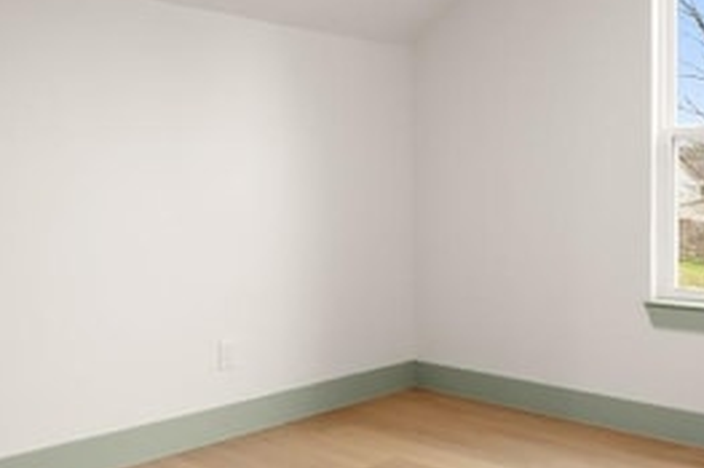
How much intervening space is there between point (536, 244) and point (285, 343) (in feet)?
4.46

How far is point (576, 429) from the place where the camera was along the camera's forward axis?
11.9 ft

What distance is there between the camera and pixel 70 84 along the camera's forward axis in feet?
11.0

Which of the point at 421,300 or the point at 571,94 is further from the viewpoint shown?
the point at 421,300

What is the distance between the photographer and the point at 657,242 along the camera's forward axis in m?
3.39

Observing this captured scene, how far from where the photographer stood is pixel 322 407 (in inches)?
165

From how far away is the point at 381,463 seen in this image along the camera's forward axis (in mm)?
3372

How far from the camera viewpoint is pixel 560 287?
12.4ft

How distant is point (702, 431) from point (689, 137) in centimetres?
131

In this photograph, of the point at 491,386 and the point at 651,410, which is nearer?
the point at 651,410

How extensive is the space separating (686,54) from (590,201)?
2.76 ft

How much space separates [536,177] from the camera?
152 inches

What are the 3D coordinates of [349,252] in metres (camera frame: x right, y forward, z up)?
(0.02, 4.29, -0.09)

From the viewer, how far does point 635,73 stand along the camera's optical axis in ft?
11.1

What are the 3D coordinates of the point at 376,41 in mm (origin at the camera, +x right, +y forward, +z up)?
(156, 4308, 1090)

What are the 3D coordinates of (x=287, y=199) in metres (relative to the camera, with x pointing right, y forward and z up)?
(-0.29, 4.04, 0.19)

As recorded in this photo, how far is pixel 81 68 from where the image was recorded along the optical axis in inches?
133

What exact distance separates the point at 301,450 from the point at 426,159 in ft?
5.71

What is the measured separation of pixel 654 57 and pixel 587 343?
4.66ft

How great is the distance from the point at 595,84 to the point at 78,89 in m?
2.27

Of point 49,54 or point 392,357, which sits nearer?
point 49,54
